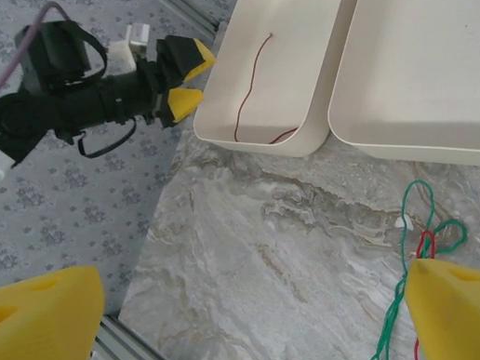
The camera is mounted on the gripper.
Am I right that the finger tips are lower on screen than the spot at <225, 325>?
No.
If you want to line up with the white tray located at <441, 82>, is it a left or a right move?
Right for the white tray located at <441, 82>.
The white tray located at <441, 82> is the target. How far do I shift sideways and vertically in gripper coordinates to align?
It's 24.2 centimetres right and 5.3 centimetres down in the gripper's frame.
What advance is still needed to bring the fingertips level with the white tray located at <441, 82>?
Close to 37.3 centimetres.
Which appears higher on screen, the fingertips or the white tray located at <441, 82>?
In the photo, the white tray located at <441, 82> appears higher than the fingertips.
